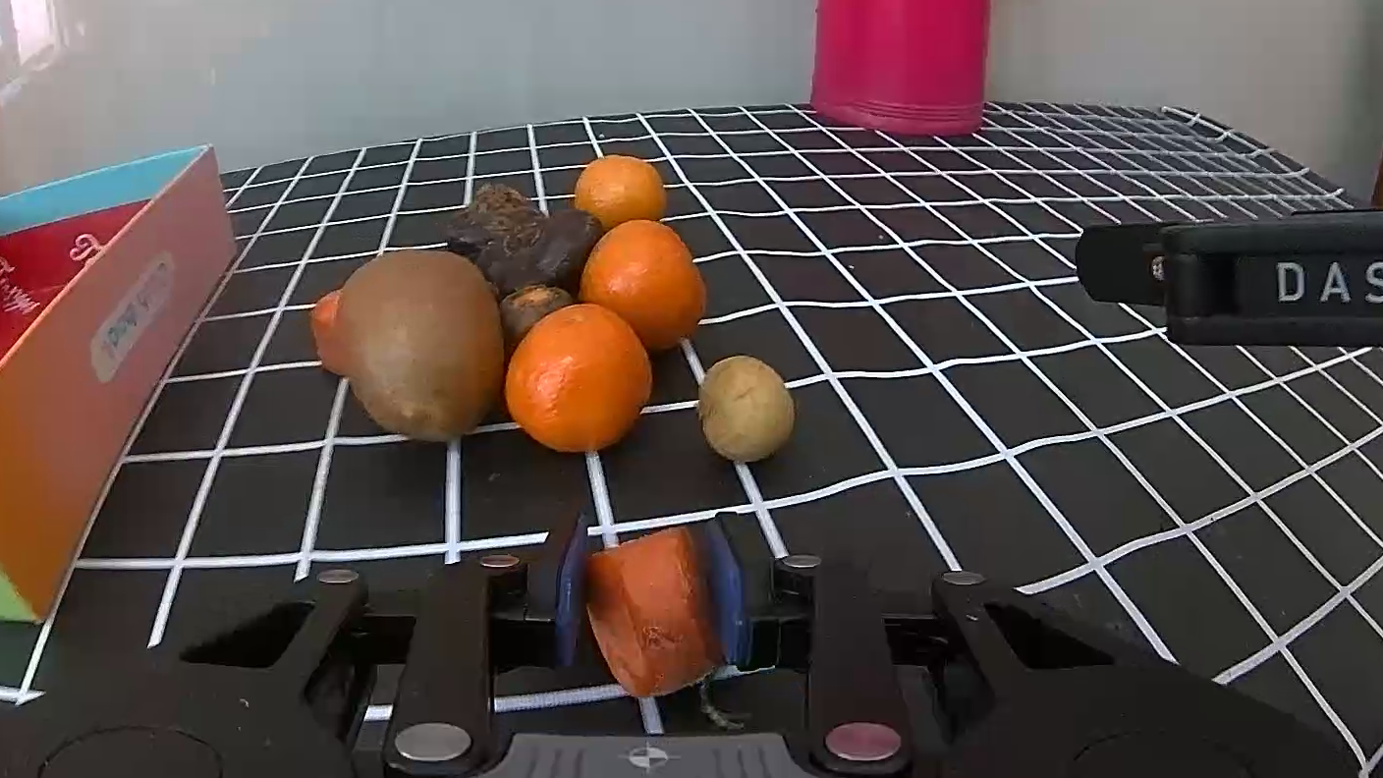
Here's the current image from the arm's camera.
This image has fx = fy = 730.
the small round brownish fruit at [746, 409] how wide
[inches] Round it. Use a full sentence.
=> From the image, the width of the small round brownish fruit at [746, 409] is estimated at 1 in.
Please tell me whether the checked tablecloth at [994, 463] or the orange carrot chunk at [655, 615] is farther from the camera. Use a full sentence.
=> Checking the checked tablecloth at [994, 463] against the orange carrot chunk at [655, 615], the farther from the camera turns out to be the checked tablecloth.
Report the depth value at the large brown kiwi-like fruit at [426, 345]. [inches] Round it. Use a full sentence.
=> Measured from the camera, the large brown kiwi-like fruit at [426, 345] is 7 in away.
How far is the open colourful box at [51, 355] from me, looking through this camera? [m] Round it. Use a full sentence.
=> The open colourful box at [51, 355] sits 0.16 m from the camera.
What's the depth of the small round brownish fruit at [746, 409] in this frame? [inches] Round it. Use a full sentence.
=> The distance between the lens and the small round brownish fruit at [746, 409] is 7 in.
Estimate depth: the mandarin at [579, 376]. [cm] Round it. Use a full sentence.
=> The depth of the mandarin at [579, 376] is 19 cm.
